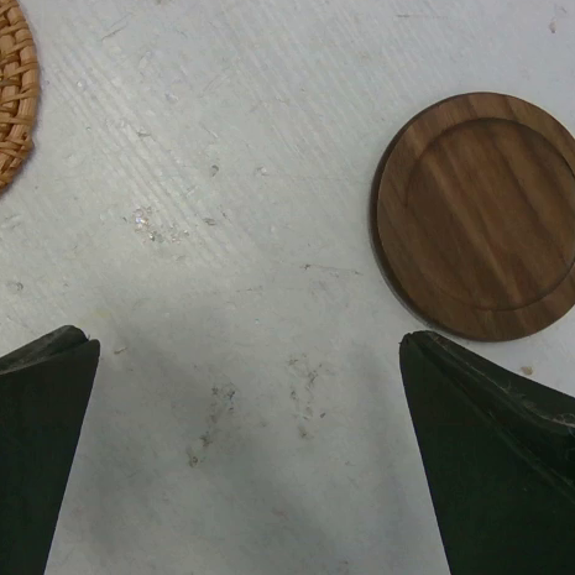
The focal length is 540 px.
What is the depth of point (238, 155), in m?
0.183
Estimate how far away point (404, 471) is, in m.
0.187
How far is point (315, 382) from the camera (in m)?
0.183
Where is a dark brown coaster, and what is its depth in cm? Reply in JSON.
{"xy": [487, 194], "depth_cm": 19.1}
